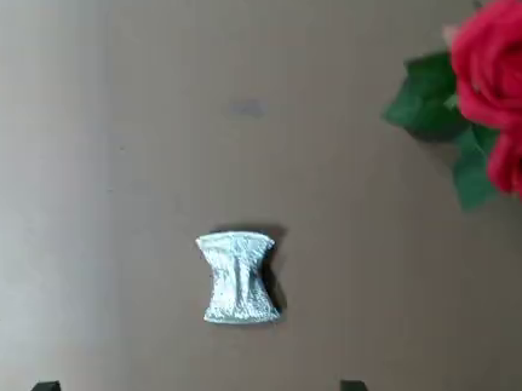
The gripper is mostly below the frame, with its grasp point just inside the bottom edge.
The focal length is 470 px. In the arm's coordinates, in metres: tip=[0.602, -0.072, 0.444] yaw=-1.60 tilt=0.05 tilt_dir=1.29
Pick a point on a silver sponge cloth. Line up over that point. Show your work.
Silver sponge cloth: pixel (237, 276)
Where the gripper would land: (241, 232)
Gap right in the image ≈ -0.005 m
Gap up in the image ≈ -0.056 m
Image right, in the arm's axes = (cos(yaw), sin(yaw)) = (cos(-1.60), sin(-1.60)) = (-0.029, -1.000)
Image up, in the arm's axes = (-sin(yaw), cos(yaw)) = (1.000, -0.029)
Move = gap right × image right + gap up × image up = -0.005 × (-0.029, -1.000) + (-0.056) × (1.000, -0.029) = (-0.056, 0.007) m
New position = tip + move = (0.602, -0.072) + (-0.056, 0.007) = (0.546, -0.065) m
Distance to move = √((-0.056)² + 0.007²) = 0.056 m
Already lined up (within 0.02 m)? 0.056 ≥ 0.02, so no
